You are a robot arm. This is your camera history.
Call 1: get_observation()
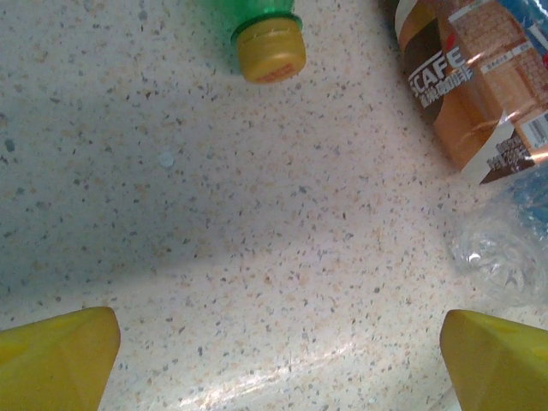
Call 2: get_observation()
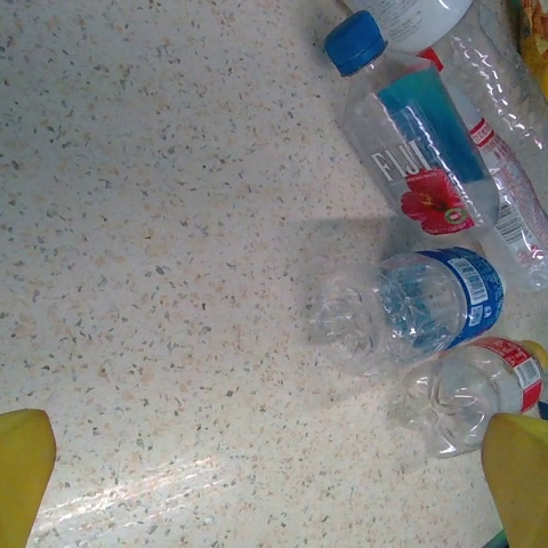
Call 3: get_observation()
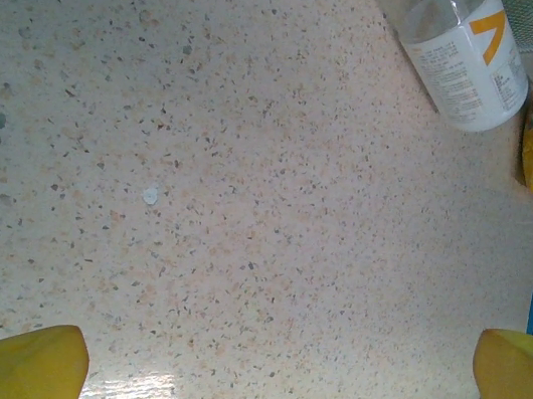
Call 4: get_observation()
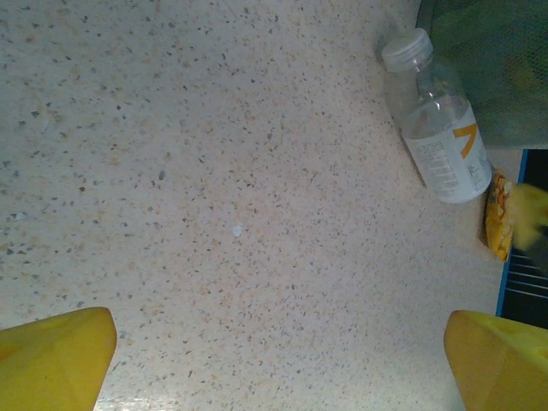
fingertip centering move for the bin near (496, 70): 207 millimetres to the right, then 45 millimetres up
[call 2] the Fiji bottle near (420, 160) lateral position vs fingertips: 91 millimetres to the right
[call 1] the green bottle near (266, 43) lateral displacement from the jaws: 6 millimetres to the left
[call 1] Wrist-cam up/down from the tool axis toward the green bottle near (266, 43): up
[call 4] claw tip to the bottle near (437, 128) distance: 287 millimetres
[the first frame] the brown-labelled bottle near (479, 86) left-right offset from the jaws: 99 millimetres to the right
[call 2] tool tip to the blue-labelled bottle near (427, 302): 179 millimetres
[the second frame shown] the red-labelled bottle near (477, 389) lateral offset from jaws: 133 millimetres to the right
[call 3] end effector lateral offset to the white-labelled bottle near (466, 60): 127 millimetres to the right
